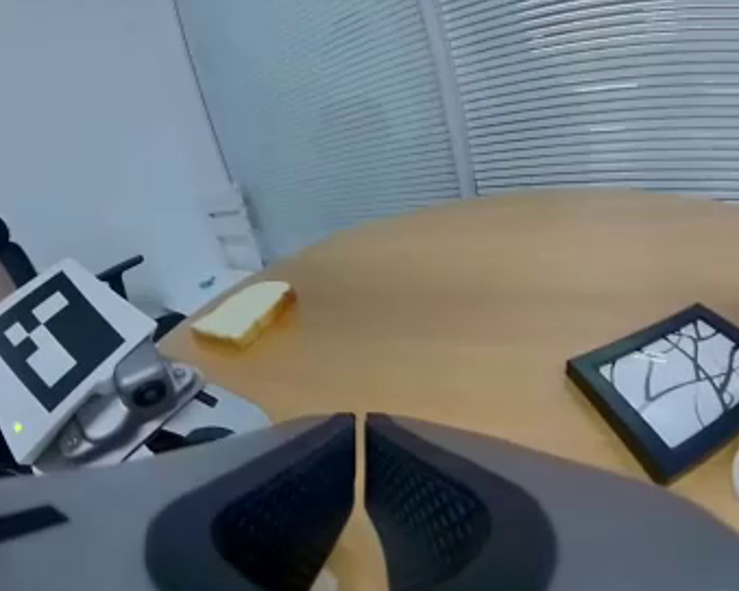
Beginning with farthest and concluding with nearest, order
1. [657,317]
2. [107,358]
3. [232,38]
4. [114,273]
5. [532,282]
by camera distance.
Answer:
[114,273], [232,38], [532,282], [657,317], [107,358]

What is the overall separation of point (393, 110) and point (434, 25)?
0.26 m

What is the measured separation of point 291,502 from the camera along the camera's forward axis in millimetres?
74

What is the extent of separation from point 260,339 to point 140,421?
25.7 cm

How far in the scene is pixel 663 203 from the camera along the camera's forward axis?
17.52 inches

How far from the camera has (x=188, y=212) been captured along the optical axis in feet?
4.50

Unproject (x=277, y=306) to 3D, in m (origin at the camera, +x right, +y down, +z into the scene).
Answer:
(-0.126, 0.016, 0.447)

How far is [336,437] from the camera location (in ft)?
0.33

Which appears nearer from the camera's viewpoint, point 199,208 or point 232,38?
point 232,38

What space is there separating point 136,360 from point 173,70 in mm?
1587

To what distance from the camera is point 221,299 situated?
1.791ft

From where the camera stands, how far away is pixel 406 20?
684mm

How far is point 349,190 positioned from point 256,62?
1.998 ft

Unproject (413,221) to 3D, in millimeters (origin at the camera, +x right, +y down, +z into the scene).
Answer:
(91, -154, 669)

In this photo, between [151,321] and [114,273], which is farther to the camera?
[114,273]

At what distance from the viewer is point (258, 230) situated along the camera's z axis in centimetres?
151.2

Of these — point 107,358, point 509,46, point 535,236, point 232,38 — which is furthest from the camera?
point 232,38

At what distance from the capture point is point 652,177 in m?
0.58

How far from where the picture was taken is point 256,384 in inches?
12.88

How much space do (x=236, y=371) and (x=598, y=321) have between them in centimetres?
37.6

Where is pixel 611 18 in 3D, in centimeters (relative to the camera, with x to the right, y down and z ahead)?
(51.2, -56.0, 45.1)

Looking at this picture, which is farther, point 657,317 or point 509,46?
point 509,46

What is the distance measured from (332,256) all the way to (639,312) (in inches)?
18.74
